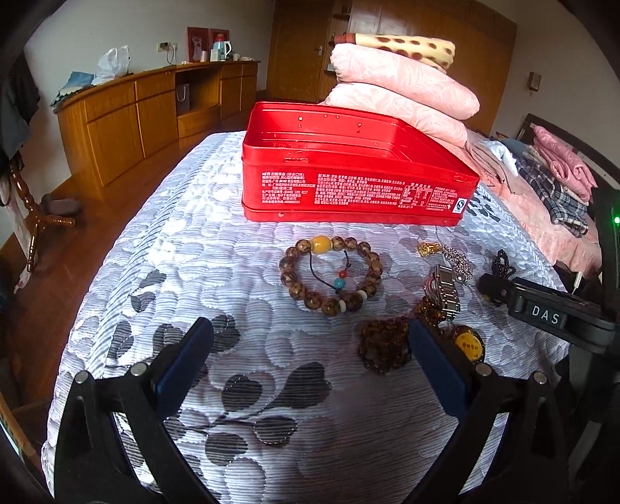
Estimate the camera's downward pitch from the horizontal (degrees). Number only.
44
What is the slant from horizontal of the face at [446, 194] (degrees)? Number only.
89
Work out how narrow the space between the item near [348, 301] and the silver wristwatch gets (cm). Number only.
4.5
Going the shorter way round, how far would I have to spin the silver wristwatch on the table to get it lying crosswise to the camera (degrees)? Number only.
78
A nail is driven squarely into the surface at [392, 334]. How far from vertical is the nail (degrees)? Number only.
4
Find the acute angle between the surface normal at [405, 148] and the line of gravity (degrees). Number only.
89
